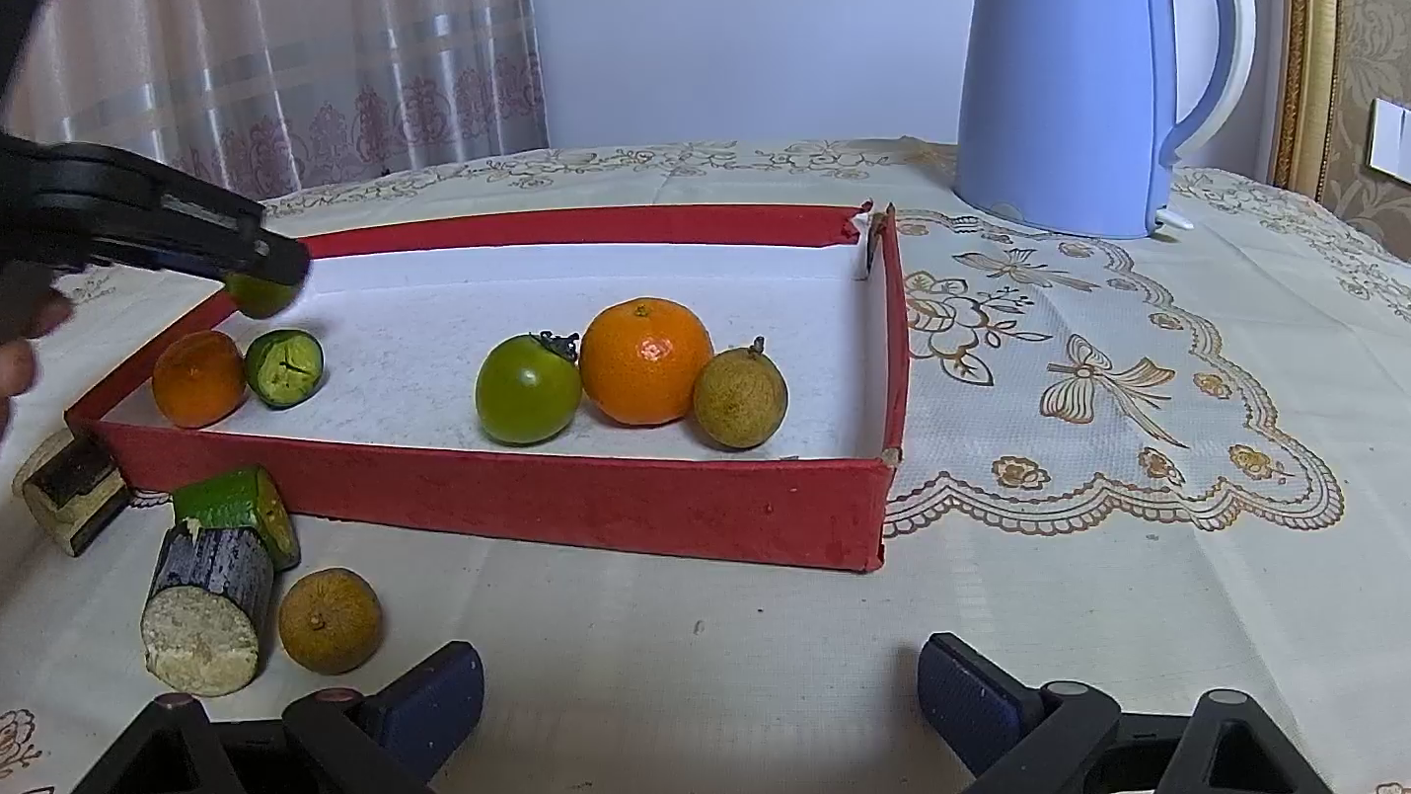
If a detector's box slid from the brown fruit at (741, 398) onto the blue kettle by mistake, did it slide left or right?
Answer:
Right.
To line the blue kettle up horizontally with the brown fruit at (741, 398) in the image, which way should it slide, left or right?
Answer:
Left.
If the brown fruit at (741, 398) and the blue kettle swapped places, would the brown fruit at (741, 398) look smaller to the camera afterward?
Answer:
Yes.
